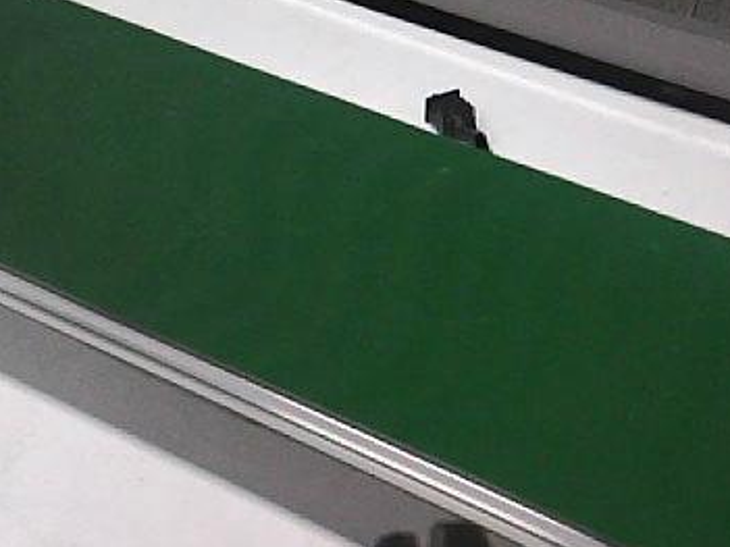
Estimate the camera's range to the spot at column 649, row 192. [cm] The spot at column 649, row 192 sits about 50.8 centimeters away.
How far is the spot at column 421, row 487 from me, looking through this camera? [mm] That's 319 millimeters.
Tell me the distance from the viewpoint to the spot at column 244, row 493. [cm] About 38.3 centimeters from the camera.
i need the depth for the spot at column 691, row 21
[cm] I'd estimate 52.1 centimeters.
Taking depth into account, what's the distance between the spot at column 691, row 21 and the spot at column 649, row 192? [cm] I get 9.1 centimeters.
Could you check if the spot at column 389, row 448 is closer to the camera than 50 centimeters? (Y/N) Y
